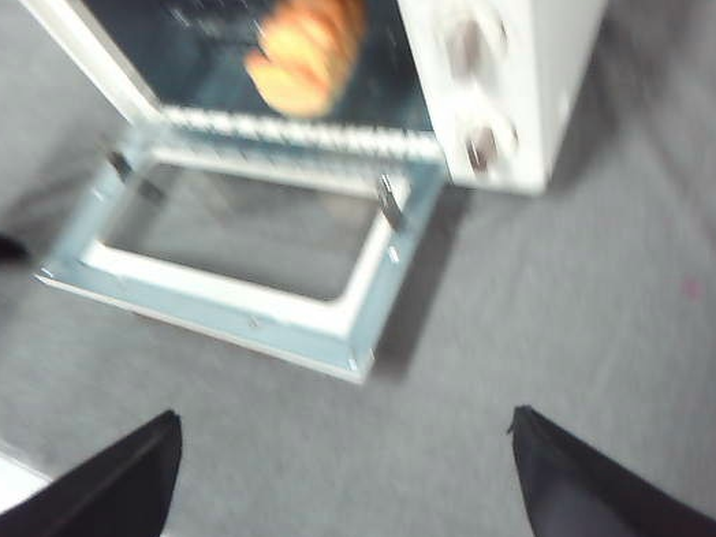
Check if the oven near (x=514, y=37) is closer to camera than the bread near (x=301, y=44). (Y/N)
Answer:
Y
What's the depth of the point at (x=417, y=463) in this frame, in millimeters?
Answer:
373 mm
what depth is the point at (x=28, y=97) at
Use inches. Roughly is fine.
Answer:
27 in
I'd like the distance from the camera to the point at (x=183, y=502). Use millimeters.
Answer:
403 mm
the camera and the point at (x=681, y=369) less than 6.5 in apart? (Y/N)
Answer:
N
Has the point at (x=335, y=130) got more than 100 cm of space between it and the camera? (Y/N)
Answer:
N
